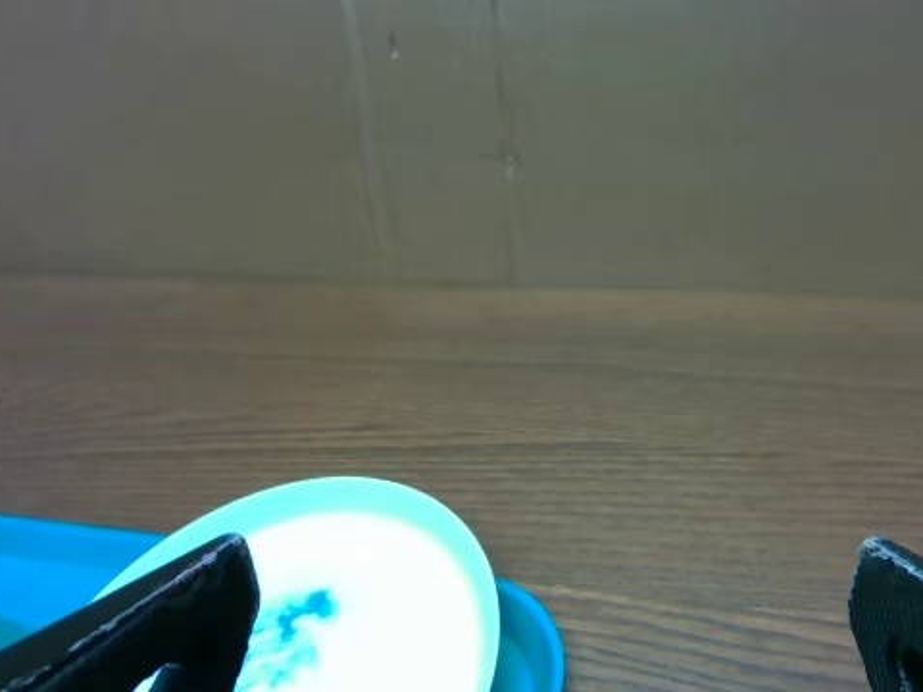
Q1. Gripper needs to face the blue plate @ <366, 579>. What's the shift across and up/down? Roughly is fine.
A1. left: 9 centimetres; down: 15 centimetres

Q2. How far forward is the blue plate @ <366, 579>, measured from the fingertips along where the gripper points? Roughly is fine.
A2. around 15 centimetres

